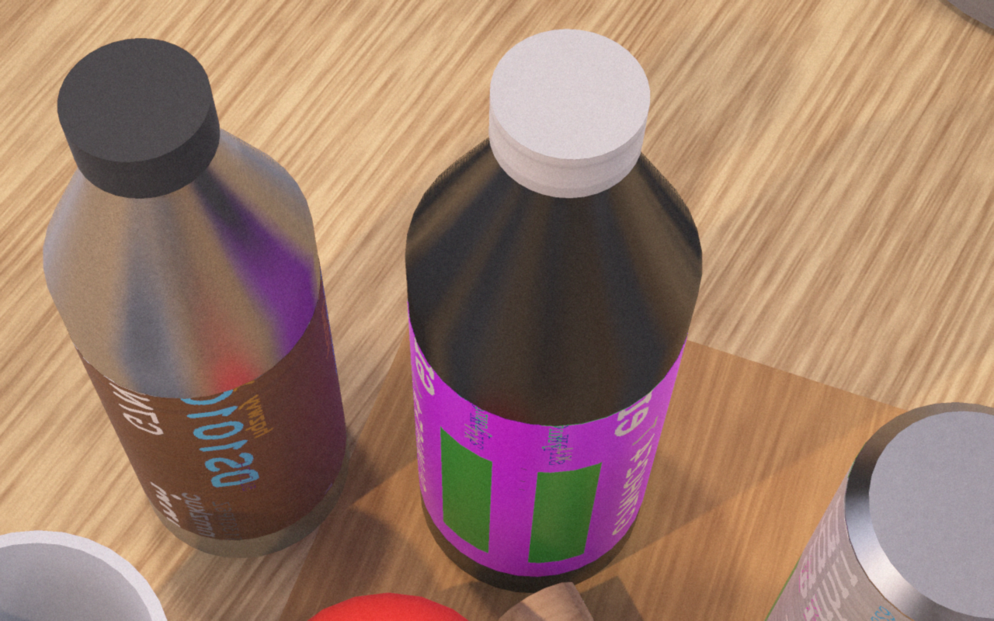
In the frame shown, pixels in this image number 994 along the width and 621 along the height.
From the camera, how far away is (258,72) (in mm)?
533

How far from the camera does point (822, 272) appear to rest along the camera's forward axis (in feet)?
1.637

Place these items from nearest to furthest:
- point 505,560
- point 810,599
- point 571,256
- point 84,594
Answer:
1. point 571,256
2. point 810,599
3. point 84,594
4. point 505,560

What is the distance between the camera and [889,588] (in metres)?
0.312

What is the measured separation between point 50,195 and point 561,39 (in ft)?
0.866

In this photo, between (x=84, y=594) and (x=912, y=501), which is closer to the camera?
(x=912, y=501)

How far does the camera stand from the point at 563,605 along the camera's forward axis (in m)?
0.419

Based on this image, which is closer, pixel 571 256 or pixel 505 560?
pixel 571 256

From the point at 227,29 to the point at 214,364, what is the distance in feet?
0.750

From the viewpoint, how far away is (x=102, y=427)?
0.469 metres

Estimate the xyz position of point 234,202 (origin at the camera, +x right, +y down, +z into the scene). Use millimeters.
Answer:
(-55, -23, 328)

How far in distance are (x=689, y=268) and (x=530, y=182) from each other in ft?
0.183

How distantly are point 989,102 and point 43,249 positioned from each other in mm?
331

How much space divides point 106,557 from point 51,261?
6.9 centimetres

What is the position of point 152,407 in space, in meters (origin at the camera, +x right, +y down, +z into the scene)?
(-0.080, 0.023, 0.361)

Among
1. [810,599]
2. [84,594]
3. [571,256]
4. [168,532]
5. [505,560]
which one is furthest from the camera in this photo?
[168,532]

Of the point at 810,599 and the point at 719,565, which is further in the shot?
the point at 719,565

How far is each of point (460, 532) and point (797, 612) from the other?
3.87 inches

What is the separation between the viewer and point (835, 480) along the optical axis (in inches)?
18.29

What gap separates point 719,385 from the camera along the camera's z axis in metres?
0.479

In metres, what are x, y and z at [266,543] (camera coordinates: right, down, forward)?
(-0.066, 0.066, 0.443)

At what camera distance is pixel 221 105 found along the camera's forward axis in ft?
1.725

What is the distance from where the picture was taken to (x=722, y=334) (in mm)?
488
